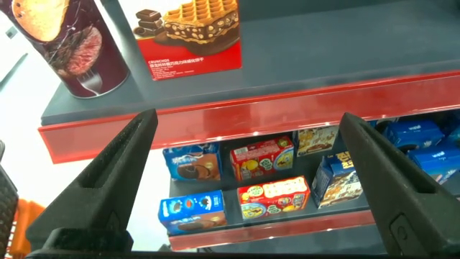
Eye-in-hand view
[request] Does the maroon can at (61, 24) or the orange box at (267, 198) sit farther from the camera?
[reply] Farther: the orange box
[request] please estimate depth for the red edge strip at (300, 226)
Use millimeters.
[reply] 494 millimeters.
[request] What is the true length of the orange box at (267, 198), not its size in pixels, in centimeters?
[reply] 13.3 centimeters end to end.
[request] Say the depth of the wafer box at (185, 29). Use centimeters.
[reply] Somewhere near 19.4 centimeters.
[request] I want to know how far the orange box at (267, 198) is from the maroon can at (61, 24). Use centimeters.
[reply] ~39.7 centimeters
